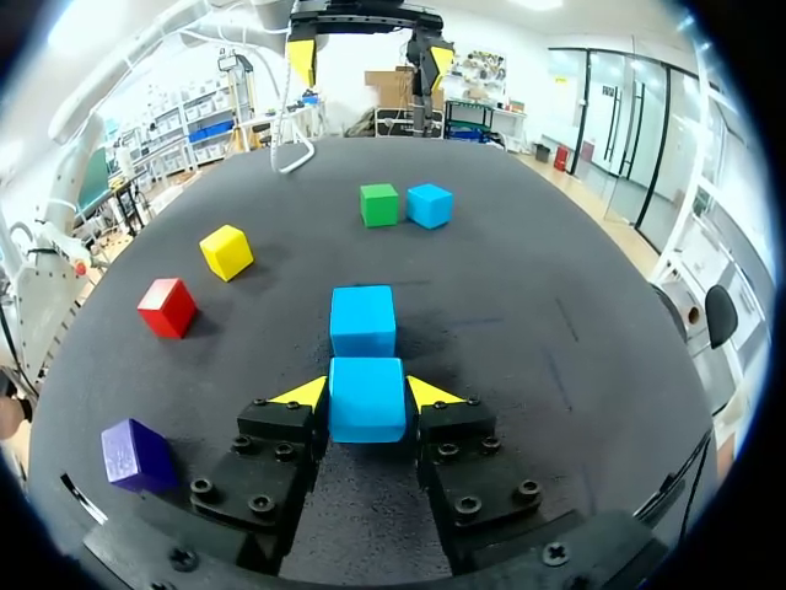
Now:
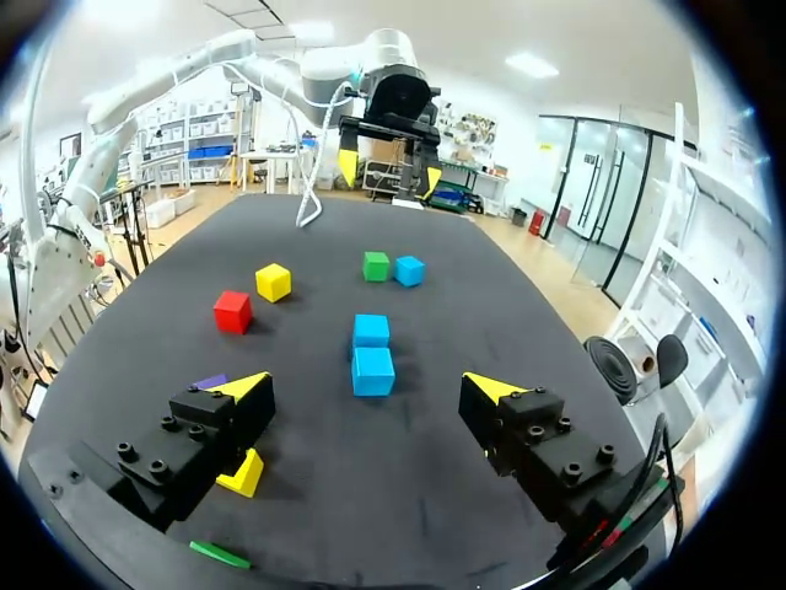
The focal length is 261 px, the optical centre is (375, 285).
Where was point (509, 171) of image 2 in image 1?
[525, 106]
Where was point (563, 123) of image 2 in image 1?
[574, 56]
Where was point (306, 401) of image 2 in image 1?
hidden
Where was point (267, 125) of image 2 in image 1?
[262, 91]
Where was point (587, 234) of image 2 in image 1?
[615, 169]
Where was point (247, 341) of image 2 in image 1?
[183, 349]
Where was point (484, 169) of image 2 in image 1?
[499, 105]
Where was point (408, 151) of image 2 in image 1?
[416, 93]
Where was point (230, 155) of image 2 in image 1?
[232, 129]
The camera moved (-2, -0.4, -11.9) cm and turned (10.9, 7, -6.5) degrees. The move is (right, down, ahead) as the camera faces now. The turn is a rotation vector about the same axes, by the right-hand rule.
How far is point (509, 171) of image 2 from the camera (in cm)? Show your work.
Match in image 1: (525, 106)
Lens distortion: too large to triangulate
Estimated depth ~ 405.7 cm
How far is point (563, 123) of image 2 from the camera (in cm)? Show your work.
Match in image 1: (574, 56)
Lens distortion: too large to triangulate
Estimated depth ~ 292.9 cm
